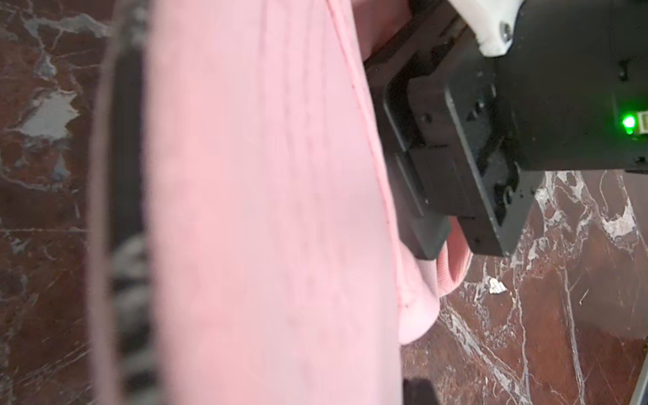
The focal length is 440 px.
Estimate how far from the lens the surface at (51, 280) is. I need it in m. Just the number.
0.175
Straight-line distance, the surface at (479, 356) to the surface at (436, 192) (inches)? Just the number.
6.5
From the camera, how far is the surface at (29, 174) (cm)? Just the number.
17.6
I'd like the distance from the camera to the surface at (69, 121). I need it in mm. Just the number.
184
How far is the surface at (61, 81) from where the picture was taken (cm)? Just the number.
18.5
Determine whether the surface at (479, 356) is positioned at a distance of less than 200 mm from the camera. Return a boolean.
false
